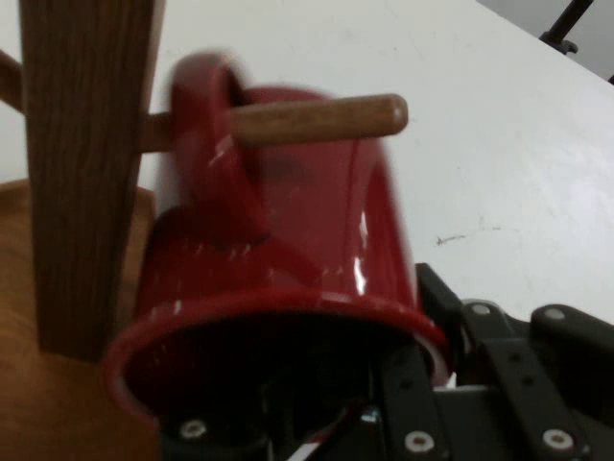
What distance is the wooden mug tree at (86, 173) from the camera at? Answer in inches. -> ~5.3 in
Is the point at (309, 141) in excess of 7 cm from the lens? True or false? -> true
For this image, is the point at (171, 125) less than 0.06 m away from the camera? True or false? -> false
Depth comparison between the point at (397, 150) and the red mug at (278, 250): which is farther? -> the point at (397, 150)
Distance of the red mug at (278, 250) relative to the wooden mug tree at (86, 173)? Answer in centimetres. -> ~4.8 cm
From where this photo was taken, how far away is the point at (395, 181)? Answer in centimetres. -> ~35.5 cm
